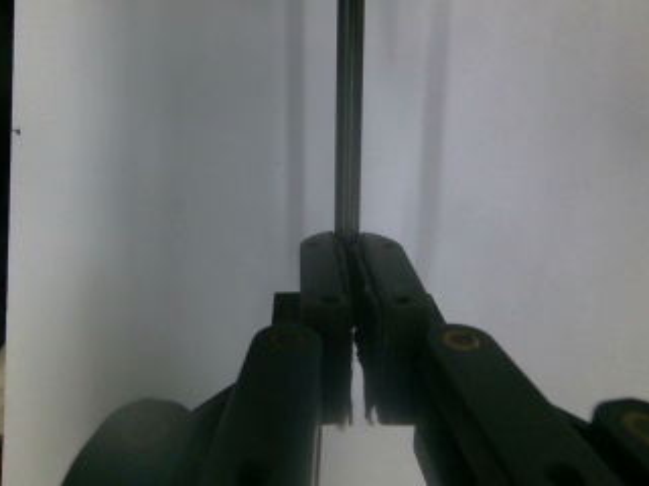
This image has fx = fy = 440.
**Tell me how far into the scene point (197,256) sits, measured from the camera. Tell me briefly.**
From the lens, point (197,256) is about 0.152 meters away.

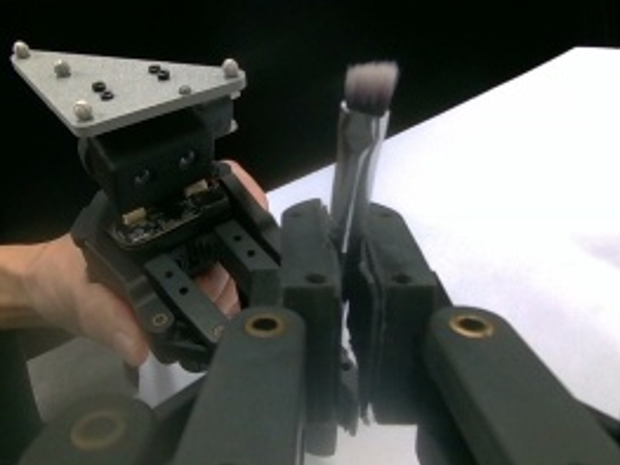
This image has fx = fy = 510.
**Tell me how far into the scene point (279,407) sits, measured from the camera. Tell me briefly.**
From the lens, point (279,407) is about 0.056 meters away.

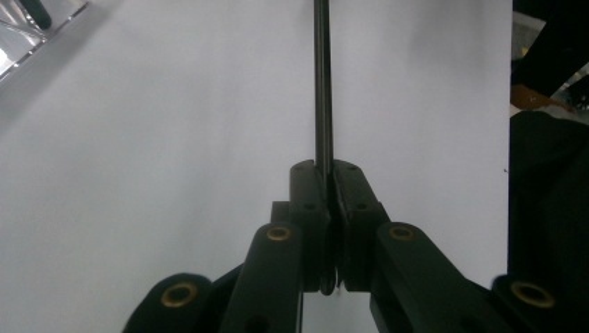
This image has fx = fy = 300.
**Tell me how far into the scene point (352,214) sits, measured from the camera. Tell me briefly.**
From the lens, point (352,214) is about 0.079 meters away.

